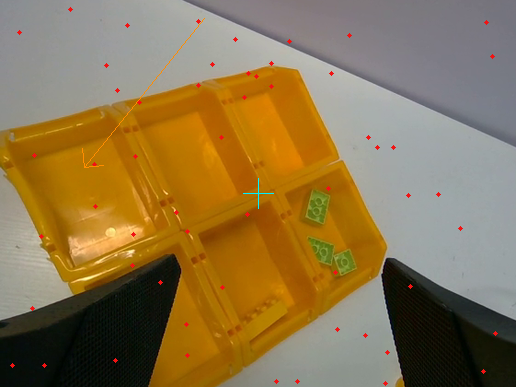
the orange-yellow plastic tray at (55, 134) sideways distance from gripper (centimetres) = 26.2 left
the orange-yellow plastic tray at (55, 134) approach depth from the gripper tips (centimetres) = 24.0
